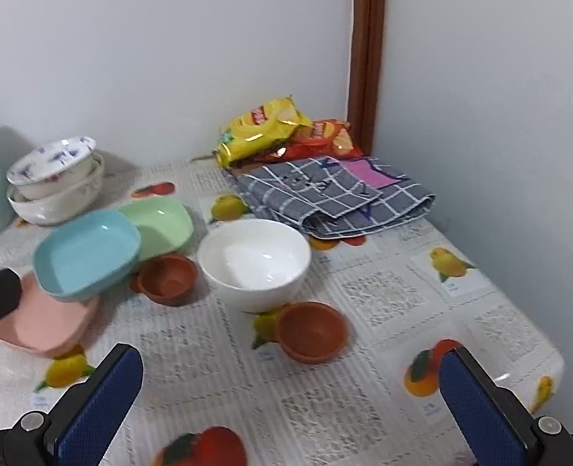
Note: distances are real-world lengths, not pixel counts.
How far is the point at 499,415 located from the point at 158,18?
2.416ft

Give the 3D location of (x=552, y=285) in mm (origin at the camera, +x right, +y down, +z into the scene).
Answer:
(417, 77, 426)

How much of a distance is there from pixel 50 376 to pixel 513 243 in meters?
0.684

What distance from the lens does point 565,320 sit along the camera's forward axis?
0.402 meters

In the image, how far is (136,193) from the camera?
0.596 metres

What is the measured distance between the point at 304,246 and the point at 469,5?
506 millimetres

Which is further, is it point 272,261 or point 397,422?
point 272,261

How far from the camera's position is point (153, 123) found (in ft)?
2.179

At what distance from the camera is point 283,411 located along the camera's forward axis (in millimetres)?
286

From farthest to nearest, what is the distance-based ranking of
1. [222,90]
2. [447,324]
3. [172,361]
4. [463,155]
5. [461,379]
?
1. [222,90]
2. [463,155]
3. [447,324]
4. [172,361]
5. [461,379]

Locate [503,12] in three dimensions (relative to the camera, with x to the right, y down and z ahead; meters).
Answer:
(0.338, -0.354, 0.389)

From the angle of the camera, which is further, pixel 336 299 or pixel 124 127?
pixel 124 127

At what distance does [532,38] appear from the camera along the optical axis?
1.182 ft

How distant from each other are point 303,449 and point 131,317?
9.46 inches

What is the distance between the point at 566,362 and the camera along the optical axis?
400 mm

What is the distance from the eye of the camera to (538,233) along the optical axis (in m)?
0.445

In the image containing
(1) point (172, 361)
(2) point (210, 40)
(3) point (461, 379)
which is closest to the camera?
(3) point (461, 379)

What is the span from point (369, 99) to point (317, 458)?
75.7 centimetres

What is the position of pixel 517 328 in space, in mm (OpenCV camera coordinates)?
(285, 115, 352)

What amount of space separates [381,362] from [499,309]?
18.4 cm

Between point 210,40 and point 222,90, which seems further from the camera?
point 222,90

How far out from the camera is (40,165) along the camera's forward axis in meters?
0.551

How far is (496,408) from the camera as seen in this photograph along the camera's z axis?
0.071m
